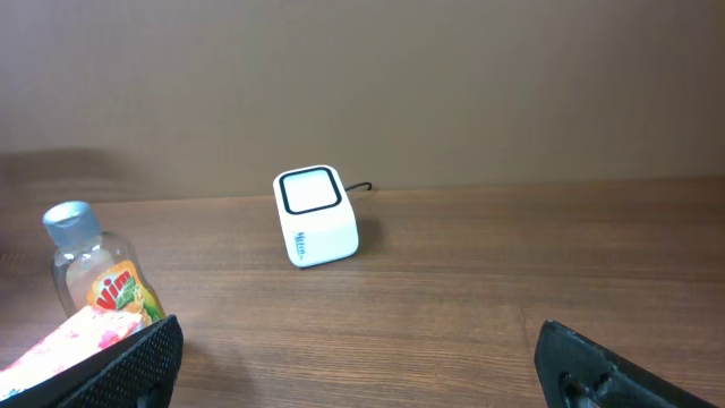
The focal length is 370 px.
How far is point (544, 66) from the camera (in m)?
0.512
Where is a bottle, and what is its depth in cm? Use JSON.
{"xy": [99, 279], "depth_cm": 28.5}
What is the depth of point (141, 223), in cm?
63.5
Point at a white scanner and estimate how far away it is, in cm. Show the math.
Location: (313, 202)
Endpoints: (281, 222), (351, 207)
Size in pixels = sqrt((351 - 281)^2 + (222 - 207)^2) = 72 px
Physical size ≈ 8.6 cm
Distance = focal length * physical size / size in pixels = 370 * 8.6 / 72 = 44.2 cm
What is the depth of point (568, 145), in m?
0.559
